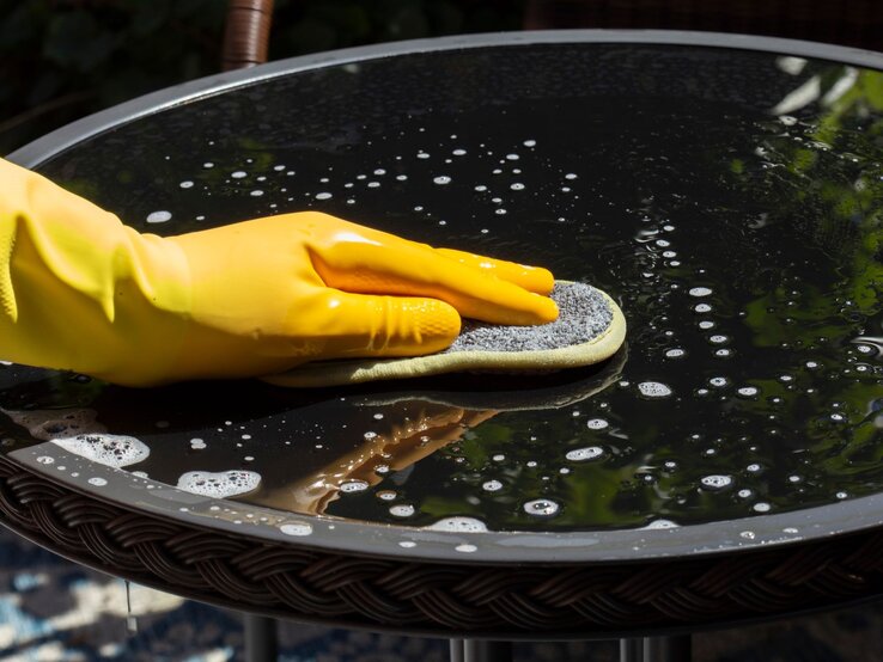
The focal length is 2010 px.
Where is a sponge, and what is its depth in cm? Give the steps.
Pixel: (493, 345)
Endpoints: (263, 378), (622, 320)
Size in pixels = √((622 − 263)² + (378 − 320)²) = 364 px
Actual size ≈ 17.9 cm
Distance from the camera = focal length × actual size / size in pixels = 2010 × 17.9 / 364 = 98.8 cm
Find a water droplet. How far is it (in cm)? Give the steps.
Pixel: (460, 525)
Endpoints: (427, 526), (486, 526)
Size in pixels = 486 − 427 = 59 px
Actual size ≈ 2.5 cm
Distance from the camera = focal length × actual size / size in pixels = 2010 × 2.5 / 59 = 85.2 cm
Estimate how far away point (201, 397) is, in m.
0.967
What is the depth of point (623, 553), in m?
0.835
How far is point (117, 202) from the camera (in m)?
1.211
